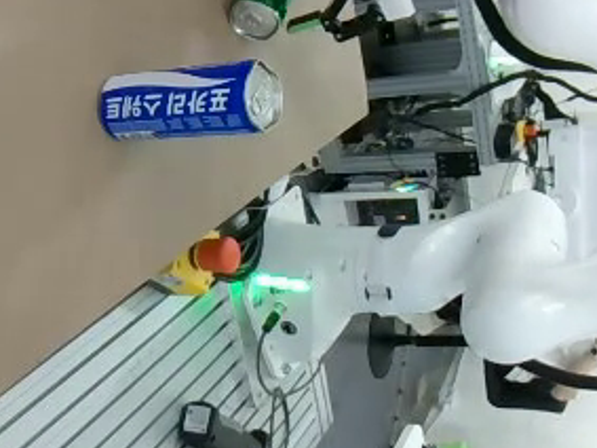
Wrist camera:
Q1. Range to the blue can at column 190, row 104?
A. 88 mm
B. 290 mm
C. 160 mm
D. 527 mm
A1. D. 527 mm

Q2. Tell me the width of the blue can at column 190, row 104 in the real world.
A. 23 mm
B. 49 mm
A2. B. 49 mm

